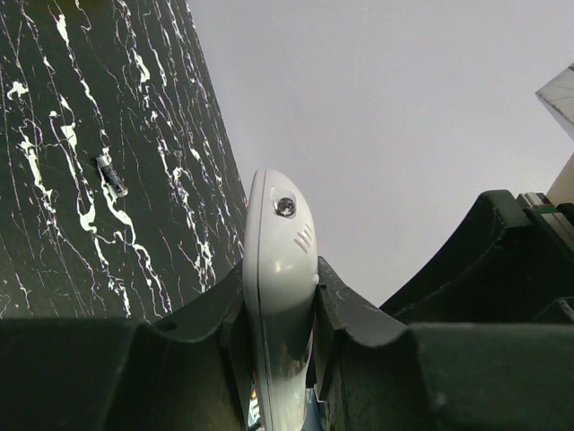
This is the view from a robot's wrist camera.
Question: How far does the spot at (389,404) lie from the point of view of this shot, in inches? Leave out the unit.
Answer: 1.8

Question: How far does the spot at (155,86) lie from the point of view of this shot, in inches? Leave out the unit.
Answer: 18.4

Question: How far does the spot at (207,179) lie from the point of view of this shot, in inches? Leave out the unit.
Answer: 22.1

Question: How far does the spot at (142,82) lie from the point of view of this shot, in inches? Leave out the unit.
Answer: 17.2

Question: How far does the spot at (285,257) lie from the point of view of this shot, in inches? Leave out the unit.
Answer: 3.5

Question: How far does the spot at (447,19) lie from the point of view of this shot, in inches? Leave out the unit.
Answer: 26.0

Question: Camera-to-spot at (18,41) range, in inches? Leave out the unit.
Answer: 10.7

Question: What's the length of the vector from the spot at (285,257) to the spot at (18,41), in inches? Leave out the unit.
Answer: 12.5

